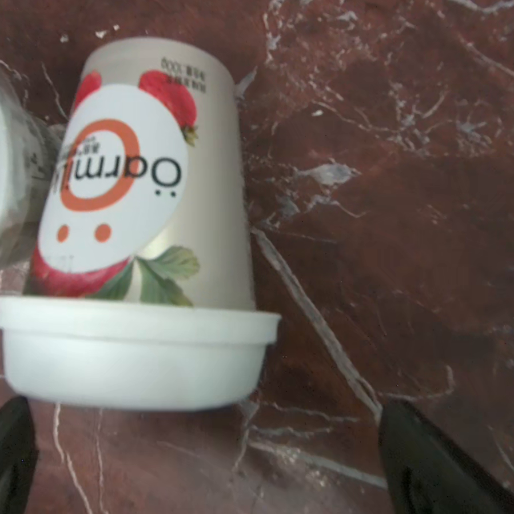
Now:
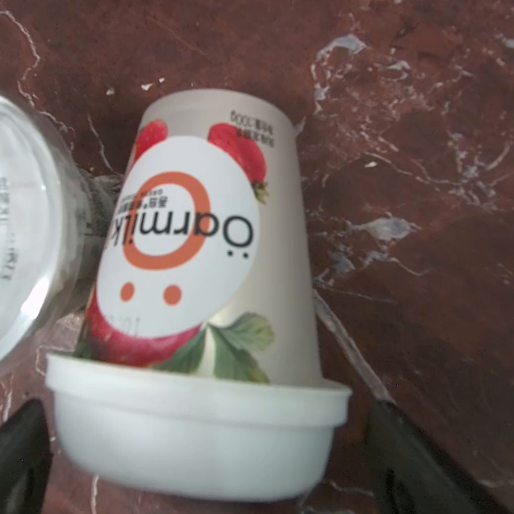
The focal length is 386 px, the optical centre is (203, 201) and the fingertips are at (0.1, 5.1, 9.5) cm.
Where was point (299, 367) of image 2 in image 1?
[227, 294]
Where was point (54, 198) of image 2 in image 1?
out of view
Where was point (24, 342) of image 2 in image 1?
out of view
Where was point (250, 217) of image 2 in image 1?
[178, 159]
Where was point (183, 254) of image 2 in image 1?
[114, 195]
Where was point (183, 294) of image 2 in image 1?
[112, 231]
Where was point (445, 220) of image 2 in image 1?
[383, 166]
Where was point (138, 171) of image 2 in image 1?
[77, 119]
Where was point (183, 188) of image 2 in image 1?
[115, 134]
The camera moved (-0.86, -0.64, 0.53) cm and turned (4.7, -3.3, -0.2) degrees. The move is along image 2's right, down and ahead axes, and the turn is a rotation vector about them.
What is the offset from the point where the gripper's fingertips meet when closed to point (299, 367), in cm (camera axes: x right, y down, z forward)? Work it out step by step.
Same point in image 1: (227, 294)
Lens distortion: small
Corrected for the turn = (227, 294) rotated by (-4.7, 3.3, 0.2) degrees = (250, 329)
Disparity in x = 250 − 299 = -49 px
Pixels from centre = 250 − 203 = 47 px
Depth = (focal length × move right − pixels from centre × move ahead) ÷ disparity = (386 × (-0.86) − 47 × 0.53) ÷ (-49) = (-331.96 − 24.91) ÷ (-49) = -356.87 ÷ (-49) = 7.3 cm
Right of the camera ≈ 1.8 cm
Down from the camera ≈ 2.9 cm
Offset = (right, down, depth) − fingertips = (1.8, 2.9, 7.3) − (0.1, 5.1, 9.5) = (1.7, -2.2, -2.2) cm
If I closed now, would that point be between the fingertips? no
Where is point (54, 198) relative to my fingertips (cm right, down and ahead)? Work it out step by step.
Same point in image 1: out of view, so can't triangulate
Depth by eye ≈ 9.2 cm
Right of the camera = (x − centre x) × depth ÷ focal length = (54 − 203) × 9.2 ÷ 386 = -3.6 cm
Down from the camera = (y − centre y) × depth ÷ focal length = (198 − 201) × 9.2 ÷ 386 = -0.1 cm
Offset = (right, down, depth) − fingertips = (-3.6, -0.1, 9.2) − (0.1, 5.1, 9.5) = (-3.7, -5.2, -0.3) cm
If I closed now, would that point be between the fingertips? no
